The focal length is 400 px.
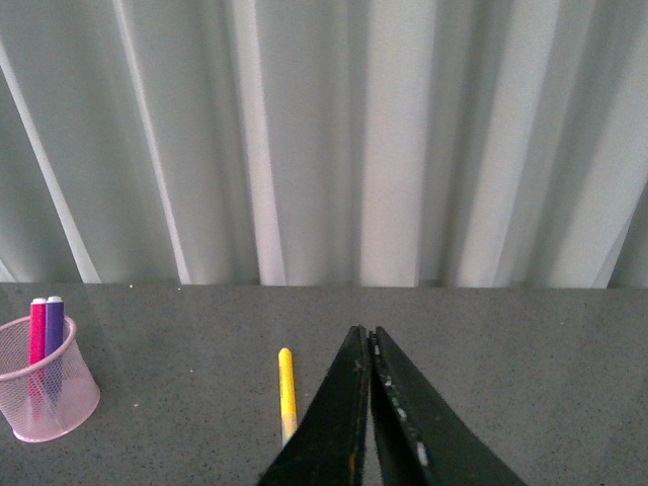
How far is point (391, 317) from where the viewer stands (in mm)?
568

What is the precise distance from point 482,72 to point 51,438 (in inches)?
25.37

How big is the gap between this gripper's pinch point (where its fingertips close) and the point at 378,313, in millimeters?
488

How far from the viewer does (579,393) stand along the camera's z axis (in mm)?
443

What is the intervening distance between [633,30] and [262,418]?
23.83 inches

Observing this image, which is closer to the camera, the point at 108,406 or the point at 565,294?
the point at 108,406

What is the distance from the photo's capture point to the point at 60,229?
2.170 ft

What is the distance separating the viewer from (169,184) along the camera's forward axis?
1.844 ft

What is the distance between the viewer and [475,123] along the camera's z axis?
0.543 meters

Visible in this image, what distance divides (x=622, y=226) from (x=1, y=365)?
77.2 cm

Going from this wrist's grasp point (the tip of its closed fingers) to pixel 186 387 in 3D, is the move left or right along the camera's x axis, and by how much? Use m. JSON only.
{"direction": "left", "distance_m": 0.167}

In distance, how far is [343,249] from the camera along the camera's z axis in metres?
0.648

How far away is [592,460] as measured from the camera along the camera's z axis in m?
0.375

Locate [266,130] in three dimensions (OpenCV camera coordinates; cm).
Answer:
(-7.4, -15.1, 51.6)

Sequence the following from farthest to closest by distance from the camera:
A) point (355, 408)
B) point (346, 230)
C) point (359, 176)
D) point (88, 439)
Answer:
point (346, 230) → point (359, 176) → point (88, 439) → point (355, 408)

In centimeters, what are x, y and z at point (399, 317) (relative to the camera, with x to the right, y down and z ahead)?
(10.6, 9.8, 56.8)

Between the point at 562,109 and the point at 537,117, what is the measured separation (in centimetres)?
4.4

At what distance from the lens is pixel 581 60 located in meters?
0.490

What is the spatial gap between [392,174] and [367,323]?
0.207 metres

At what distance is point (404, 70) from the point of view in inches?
19.12

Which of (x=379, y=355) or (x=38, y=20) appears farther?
(x=38, y=20)

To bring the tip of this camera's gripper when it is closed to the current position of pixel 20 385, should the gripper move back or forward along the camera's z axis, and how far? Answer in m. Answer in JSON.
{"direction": "forward", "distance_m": 0.262}

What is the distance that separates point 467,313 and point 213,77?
0.479 meters

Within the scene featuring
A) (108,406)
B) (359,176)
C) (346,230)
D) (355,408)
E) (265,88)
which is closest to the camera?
(355,408)

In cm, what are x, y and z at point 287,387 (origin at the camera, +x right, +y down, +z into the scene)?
(-4.1, 15.4, 44.5)

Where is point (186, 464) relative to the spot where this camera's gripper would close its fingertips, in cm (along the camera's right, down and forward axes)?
(-13.8, 18.2, 27.7)

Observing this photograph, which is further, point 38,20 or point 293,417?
point 38,20
